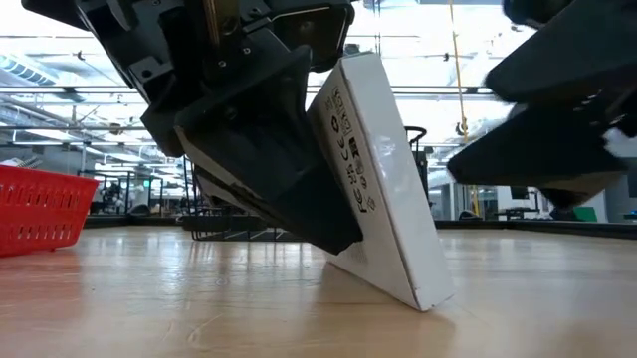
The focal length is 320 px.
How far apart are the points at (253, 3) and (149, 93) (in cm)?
5.6
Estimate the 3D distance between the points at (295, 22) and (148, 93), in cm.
7.5
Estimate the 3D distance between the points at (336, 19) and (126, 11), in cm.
11.2
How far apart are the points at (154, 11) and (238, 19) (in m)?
0.032
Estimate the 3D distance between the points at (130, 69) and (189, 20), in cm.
3.2
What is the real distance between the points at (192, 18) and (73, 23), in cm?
14.2
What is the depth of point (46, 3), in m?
0.175
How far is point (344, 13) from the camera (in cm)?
16.2
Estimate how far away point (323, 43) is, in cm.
17.6
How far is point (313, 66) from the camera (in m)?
0.191
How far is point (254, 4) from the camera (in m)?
0.135
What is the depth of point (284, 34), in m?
0.160
